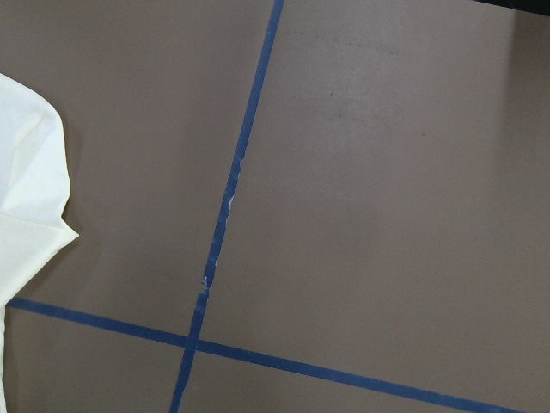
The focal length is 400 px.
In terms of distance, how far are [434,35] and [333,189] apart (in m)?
0.196

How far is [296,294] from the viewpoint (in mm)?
367

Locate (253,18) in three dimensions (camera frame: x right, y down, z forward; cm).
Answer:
(-2.4, -19.5, 41.4)

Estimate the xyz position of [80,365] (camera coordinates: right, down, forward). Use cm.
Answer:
(-17.6, 14.4, 35.6)

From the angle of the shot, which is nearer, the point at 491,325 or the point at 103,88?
the point at 491,325

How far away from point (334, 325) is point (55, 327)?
0.255 meters

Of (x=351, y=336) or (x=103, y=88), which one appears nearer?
(x=351, y=336)

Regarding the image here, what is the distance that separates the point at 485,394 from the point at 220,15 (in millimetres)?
446

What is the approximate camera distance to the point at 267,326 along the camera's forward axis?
363 mm

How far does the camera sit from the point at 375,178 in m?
0.386

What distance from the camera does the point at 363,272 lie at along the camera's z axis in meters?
0.371

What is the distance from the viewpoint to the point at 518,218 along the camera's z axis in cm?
38.0

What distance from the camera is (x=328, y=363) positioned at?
358 millimetres

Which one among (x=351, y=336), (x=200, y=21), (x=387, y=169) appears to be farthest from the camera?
(x=200, y=21)

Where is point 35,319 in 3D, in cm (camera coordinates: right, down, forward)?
(-22.0, 10.5, 36.3)

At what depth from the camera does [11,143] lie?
15.39 inches

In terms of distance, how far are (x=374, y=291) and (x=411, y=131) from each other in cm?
16.1

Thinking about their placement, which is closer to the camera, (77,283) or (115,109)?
(77,283)

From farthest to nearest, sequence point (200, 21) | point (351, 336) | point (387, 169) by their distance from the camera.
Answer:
point (200, 21), point (387, 169), point (351, 336)

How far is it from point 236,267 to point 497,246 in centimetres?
24.7

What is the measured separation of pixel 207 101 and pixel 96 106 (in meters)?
0.111

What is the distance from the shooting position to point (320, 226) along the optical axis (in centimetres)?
37.8

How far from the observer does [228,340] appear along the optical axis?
0.360 meters
